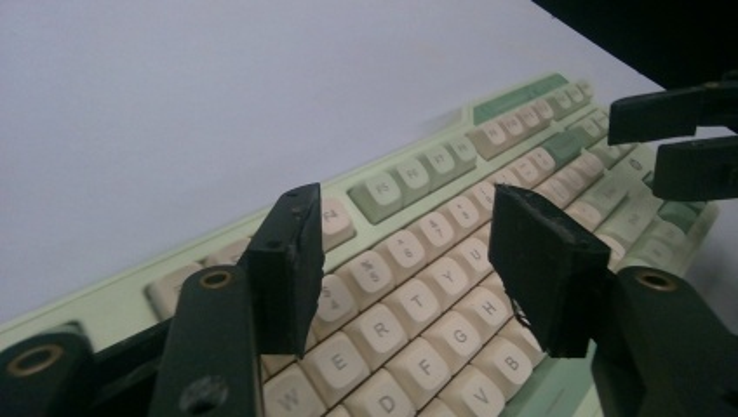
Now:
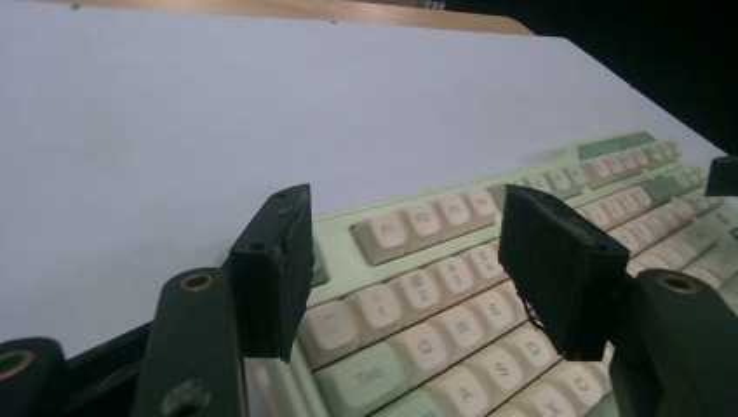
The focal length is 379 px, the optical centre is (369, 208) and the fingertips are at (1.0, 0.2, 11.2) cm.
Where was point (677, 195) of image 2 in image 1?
[587, 147]
